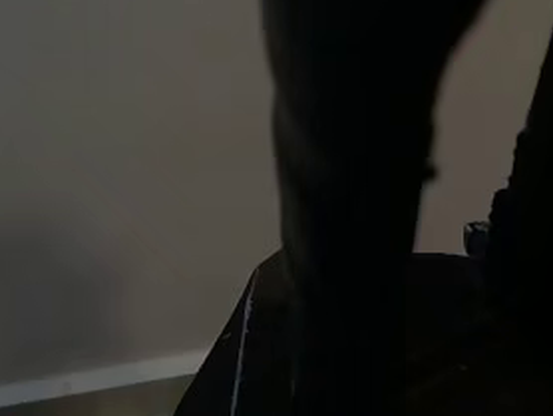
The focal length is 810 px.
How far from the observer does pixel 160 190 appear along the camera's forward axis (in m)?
0.49

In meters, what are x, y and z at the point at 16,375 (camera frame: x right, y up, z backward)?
(-0.199, -0.127, -0.654)

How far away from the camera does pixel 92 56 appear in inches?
15.98

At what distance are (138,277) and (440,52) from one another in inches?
20.74

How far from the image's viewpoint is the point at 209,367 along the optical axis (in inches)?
3.02

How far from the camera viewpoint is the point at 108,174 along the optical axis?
0.47 m

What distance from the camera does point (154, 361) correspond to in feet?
2.21

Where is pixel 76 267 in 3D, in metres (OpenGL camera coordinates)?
(-0.130, -0.038, -0.544)

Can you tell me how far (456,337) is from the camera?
7.1 centimetres

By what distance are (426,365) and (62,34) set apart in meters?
0.36

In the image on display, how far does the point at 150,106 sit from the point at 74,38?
0.06m

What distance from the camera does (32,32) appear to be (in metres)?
0.39

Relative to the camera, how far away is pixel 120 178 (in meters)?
0.48

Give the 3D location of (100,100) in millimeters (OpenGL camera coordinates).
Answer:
(-93, 57, -429)

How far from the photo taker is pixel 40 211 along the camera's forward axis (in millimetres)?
493
